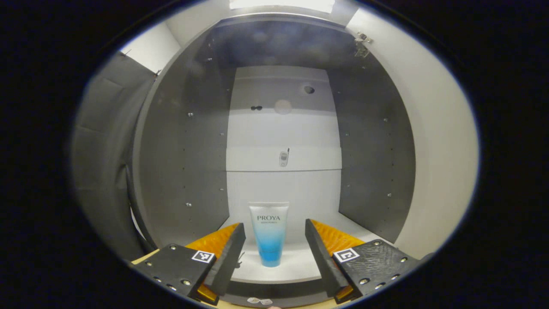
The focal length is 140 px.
**Question:** is the white-to-blue tube at (269, 234) closer than 20 cm to the camera
**Answer:** Yes

**Question:** Check which of the point at (162, 196) and the point at (310, 68) is farther from the camera.
**Answer:** point at (310, 68)

**Question:** From where the camera stands, is the point at (176, 232) or the point at (323, 66) closer?
**Answer:** point at (176, 232)

**Question:** nearer the camera? the point at (199, 174) or the point at (271, 61)
**Answer:** point at (199, 174)

**Question:** need distance the point at (176, 232) to the point at (162, 196)
Answer in centimetres. Leave out the unit.
**Answer:** 7.2

**Question:** From where this photo was taken, how far away is the point at (250, 96)? Answer in centimetres. Leave out the unit.
**Answer:** 44.2

